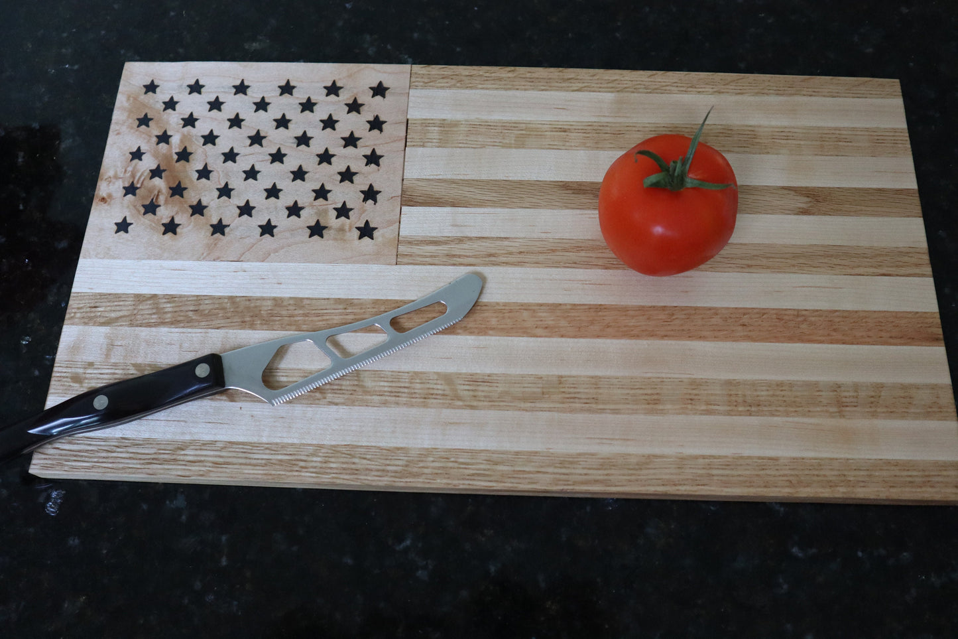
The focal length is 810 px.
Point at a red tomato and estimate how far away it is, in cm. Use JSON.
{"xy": [667, 210], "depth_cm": 39.1}
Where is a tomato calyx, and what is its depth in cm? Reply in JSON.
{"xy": [677, 169], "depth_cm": 38.2}
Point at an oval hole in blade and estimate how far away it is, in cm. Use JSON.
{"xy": [294, 365], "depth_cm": 43.5}
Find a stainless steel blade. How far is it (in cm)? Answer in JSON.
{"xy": [264, 352], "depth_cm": 42.9}
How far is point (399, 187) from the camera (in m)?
0.47
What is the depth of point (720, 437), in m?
0.42
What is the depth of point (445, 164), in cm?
47.2
